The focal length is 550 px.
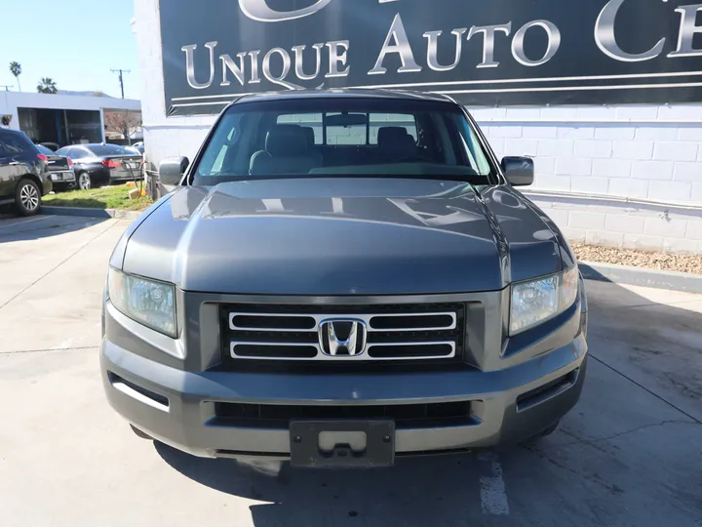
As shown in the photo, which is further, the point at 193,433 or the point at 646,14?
the point at 646,14

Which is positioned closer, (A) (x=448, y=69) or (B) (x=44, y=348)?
(B) (x=44, y=348)

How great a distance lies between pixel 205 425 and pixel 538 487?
1511 mm

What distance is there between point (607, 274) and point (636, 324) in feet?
4.80

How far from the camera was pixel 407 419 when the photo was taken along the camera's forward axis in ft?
6.19

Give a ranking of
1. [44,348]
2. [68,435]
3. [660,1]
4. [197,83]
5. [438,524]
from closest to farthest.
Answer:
[438,524] < [68,435] < [44,348] < [660,1] < [197,83]

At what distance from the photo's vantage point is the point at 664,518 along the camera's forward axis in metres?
2.24

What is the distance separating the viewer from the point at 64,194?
1269 centimetres

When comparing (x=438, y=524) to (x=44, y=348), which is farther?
(x=44, y=348)

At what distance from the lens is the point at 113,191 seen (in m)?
12.8

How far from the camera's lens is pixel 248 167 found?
3.15m

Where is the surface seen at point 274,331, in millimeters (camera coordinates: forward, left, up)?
(1883, 263, -233)

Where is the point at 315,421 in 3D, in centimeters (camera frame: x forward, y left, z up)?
(181, 12, -52)

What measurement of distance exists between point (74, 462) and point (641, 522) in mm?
2514

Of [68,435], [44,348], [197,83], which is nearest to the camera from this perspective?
[68,435]

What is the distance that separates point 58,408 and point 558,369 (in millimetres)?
2675

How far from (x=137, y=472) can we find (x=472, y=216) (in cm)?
189

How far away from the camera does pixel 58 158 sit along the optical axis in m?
13.9

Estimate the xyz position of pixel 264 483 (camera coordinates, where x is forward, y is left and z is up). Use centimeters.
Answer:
(244, 38, -98)

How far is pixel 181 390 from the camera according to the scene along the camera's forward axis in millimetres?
1860

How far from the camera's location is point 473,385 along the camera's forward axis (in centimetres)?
186

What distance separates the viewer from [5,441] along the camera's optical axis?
2.76 metres

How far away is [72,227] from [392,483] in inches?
319
